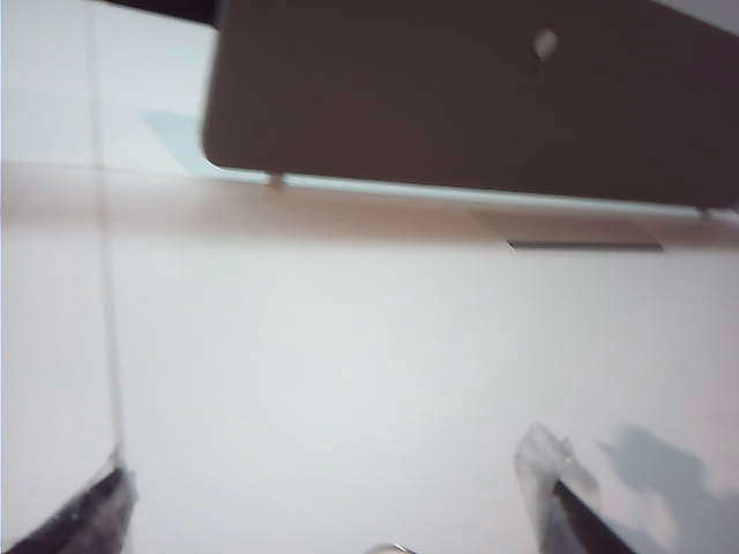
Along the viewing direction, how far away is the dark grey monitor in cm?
Around 80 cm.
